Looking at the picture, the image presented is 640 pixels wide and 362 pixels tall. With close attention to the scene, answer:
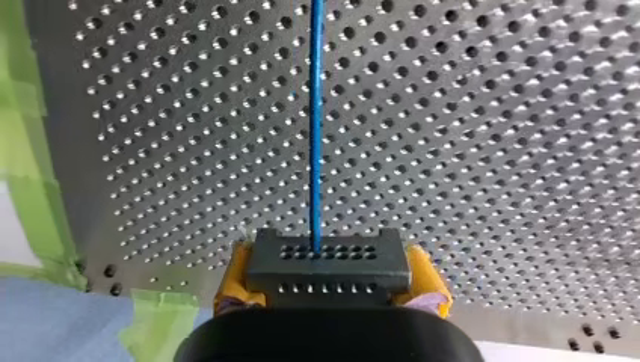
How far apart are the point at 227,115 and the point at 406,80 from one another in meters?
0.131

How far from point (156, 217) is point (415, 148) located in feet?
0.771

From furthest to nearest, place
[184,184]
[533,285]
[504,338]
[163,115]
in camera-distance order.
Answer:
[504,338] > [533,285] > [184,184] > [163,115]

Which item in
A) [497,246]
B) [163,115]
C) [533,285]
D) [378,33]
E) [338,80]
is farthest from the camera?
[533,285]

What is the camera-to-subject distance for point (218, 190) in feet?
1.255

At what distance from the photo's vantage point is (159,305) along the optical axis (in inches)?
19.41

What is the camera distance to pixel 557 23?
0.923 ft

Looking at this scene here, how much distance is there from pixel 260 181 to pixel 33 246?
0.803ft

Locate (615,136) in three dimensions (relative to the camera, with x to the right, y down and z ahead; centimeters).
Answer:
(21.3, -4.2, 33.2)

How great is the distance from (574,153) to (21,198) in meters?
0.457

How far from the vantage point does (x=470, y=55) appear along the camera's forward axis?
300 millimetres

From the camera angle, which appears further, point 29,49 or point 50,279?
point 50,279

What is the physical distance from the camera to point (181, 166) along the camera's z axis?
1.206ft

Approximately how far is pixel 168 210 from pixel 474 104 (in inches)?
10.50

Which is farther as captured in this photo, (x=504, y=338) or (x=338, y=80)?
(x=504, y=338)

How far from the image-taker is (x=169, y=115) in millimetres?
338

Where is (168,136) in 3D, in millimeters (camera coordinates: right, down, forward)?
(-119, -44, 353)

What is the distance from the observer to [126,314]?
59.4 cm

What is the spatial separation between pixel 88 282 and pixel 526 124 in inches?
17.26

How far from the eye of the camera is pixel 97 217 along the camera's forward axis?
0.411 metres

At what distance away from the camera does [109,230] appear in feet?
1.378

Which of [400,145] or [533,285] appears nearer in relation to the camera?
[400,145]

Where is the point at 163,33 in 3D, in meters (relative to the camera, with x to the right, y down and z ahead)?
(-0.103, -0.104, 0.298)
